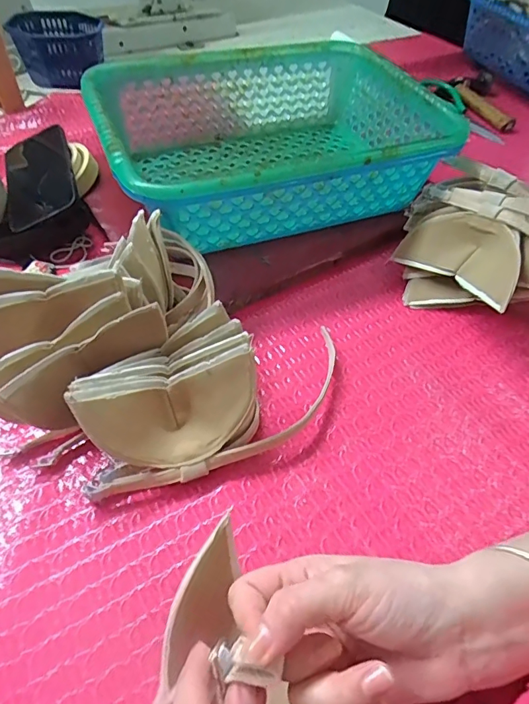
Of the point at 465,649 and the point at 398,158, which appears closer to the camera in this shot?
the point at 465,649

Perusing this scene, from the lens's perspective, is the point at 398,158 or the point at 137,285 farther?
the point at 398,158

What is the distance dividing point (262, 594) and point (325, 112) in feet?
2.062

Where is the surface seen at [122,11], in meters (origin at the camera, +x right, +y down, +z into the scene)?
(-0.285, -0.685, 0.928)

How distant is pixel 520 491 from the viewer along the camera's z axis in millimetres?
353

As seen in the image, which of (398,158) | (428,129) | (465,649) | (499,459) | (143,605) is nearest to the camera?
(465,649)

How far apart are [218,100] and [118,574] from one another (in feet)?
1.787

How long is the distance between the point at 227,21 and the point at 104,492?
3.001 feet

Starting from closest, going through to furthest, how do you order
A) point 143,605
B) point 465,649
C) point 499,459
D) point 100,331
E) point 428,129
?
point 465,649 → point 143,605 → point 100,331 → point 499,459 → point 428,129

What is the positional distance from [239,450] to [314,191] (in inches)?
10.46

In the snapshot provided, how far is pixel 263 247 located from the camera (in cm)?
48.8

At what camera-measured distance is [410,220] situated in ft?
1.642

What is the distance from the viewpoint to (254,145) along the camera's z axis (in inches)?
23.97

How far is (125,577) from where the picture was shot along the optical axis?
0.988 ft

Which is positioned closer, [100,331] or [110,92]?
[100,331]

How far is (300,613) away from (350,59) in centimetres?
65.2

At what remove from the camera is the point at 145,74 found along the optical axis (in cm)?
54.1

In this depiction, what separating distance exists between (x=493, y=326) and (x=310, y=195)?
0.739ft

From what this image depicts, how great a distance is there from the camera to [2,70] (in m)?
0.569

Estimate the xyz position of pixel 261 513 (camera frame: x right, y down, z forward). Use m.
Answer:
(-0.002, 0.116, 0.332)

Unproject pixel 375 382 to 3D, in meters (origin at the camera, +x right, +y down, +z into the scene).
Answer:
(0.100, 0.027, 0.412)

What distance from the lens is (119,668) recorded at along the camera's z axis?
0.271 metres

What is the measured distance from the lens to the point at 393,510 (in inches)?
13.33
